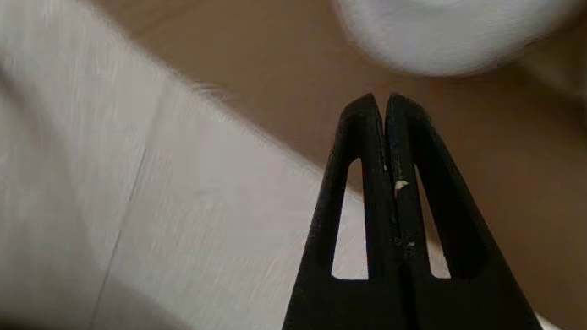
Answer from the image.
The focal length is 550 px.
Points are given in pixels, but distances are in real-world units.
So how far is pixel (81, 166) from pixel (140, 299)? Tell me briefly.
They're about 0.119 metres apart.
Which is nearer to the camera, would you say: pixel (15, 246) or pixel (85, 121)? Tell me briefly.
Pixel (85, 121) is nearer the lens.
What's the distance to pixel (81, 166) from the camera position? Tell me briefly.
Approximately 0.370 metres.
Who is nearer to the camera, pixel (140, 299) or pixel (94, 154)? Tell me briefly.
That's pixel (94, 154).
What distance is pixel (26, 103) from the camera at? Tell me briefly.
It's 0.362 metres away.
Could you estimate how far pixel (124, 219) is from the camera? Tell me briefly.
Maybe 0.381 metres.
